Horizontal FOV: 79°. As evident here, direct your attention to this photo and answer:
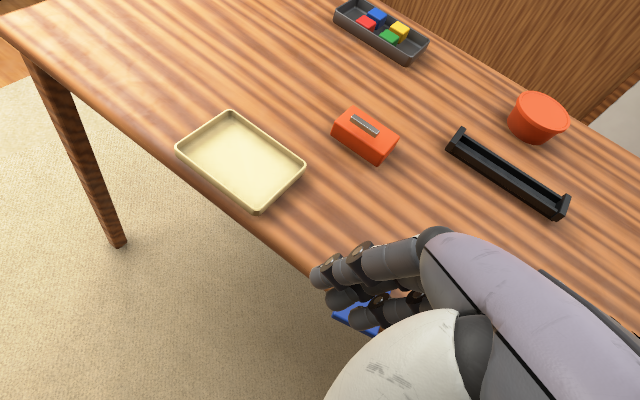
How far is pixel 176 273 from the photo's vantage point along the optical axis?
1.282 m

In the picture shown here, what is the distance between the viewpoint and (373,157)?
0.629 metres

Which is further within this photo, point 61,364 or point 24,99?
point 24,99

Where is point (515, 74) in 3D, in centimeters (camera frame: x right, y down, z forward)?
(106.3, -68.2, 210.8)

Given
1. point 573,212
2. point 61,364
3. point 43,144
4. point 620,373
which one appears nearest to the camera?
point 620,373

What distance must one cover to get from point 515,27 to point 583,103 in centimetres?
52.9

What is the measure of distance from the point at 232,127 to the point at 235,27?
270 millimetres

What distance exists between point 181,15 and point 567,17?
1.858 meters

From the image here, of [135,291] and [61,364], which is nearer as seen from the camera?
[61,364]

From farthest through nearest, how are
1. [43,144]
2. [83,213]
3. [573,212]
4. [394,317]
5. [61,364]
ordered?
[43,144] → [83,213] → [61,364] → [573,212] → [394,317]

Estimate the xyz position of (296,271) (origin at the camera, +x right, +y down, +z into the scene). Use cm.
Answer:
(-8.4, 25.5, 138.3)

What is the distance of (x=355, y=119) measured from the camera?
0.597m

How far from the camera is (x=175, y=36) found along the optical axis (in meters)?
0.707

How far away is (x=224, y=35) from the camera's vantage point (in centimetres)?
74.0

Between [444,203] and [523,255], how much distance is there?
0.474 ft

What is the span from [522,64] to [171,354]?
83.55 inches

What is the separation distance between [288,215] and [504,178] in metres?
0.381

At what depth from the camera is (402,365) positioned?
0.074 m

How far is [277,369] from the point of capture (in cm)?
119.1

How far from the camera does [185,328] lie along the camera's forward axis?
1.196 metres

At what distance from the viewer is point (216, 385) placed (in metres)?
1.130

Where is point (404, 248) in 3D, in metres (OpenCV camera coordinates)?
(0.028, 0.016, 0.127)
